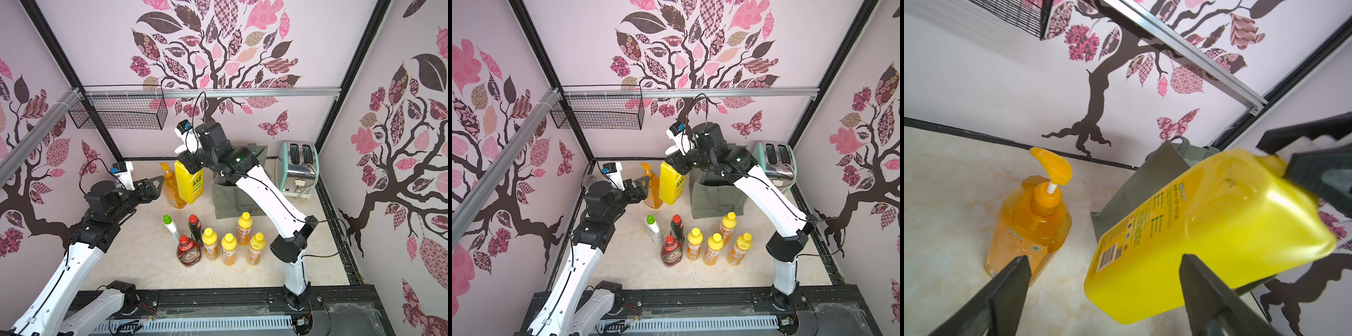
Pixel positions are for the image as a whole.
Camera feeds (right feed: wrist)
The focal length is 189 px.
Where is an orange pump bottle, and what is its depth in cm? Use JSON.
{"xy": [1030, 227], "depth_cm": 22.7}
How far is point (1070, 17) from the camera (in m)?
0.408
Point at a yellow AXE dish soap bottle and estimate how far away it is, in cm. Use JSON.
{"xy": [1211, 227], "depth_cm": 12.4}
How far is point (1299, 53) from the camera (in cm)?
62.5
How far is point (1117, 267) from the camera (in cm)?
17.1
